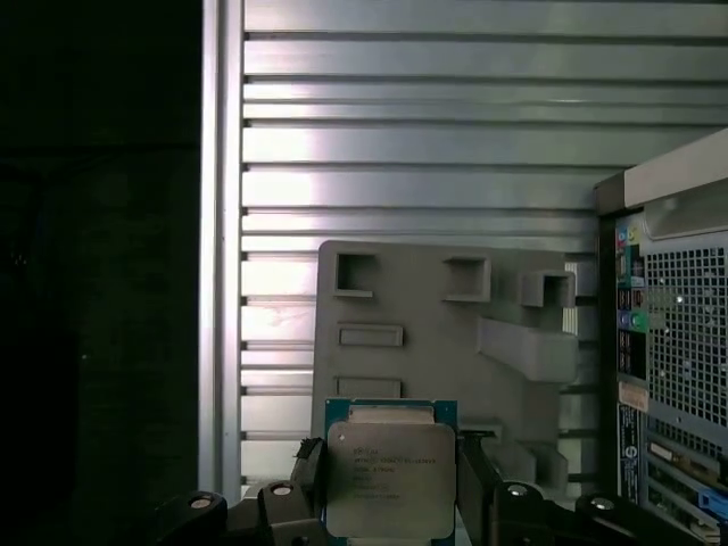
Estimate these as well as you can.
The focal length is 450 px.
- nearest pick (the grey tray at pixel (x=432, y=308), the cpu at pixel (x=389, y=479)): the cpu
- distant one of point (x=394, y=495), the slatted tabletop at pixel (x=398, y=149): the slatted tabletop at pixel (x=398, y=149)
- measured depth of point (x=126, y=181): 122 centimetres
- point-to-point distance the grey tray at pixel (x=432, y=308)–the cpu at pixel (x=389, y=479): 26 centimetres
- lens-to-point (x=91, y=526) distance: 119 centimetres
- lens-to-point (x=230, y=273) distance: 40 centimetres
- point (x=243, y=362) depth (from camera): 40 centimetres
